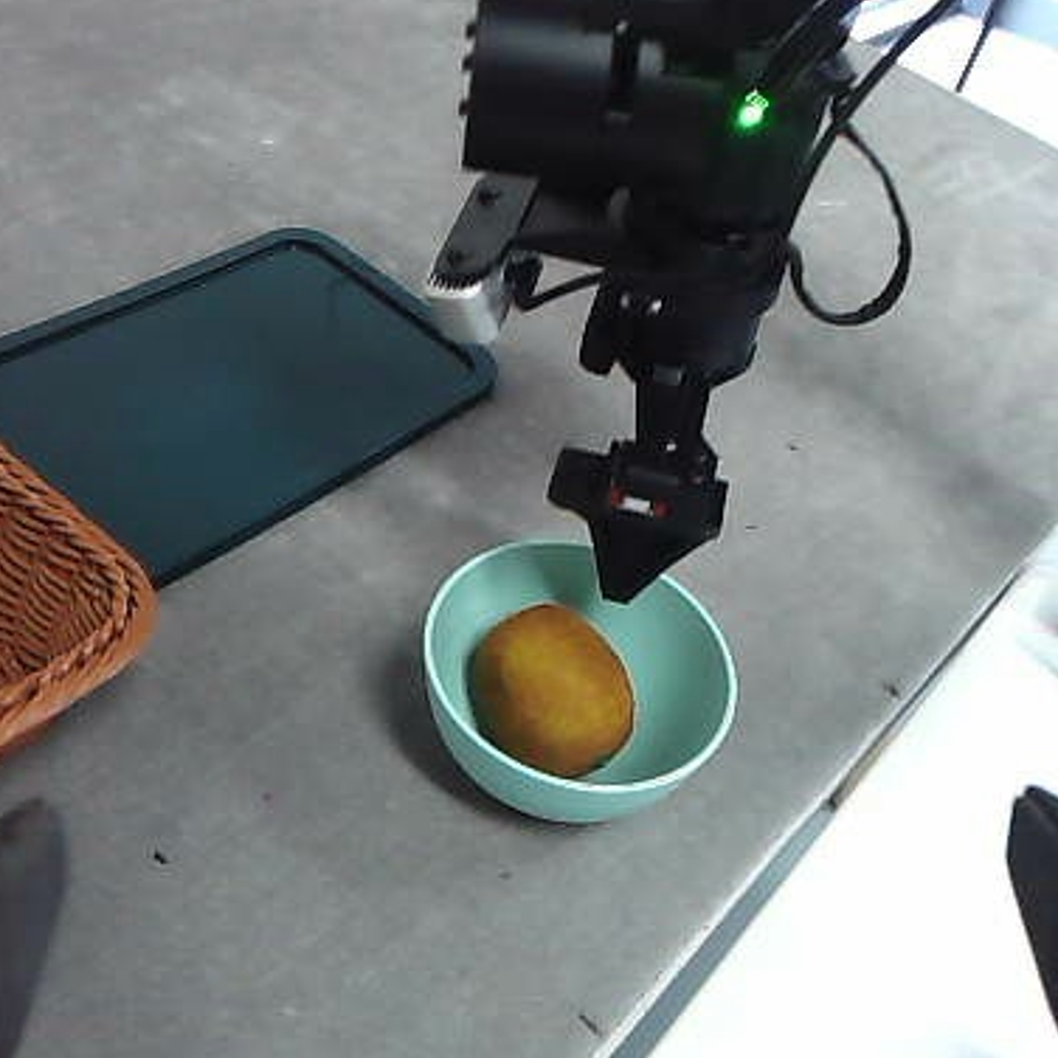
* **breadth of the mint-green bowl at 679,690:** 0.12 m
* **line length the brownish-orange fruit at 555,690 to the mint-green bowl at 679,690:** 0.06 m
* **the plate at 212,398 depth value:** 0.61 m
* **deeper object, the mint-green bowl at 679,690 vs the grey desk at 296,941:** the mint-green bowl
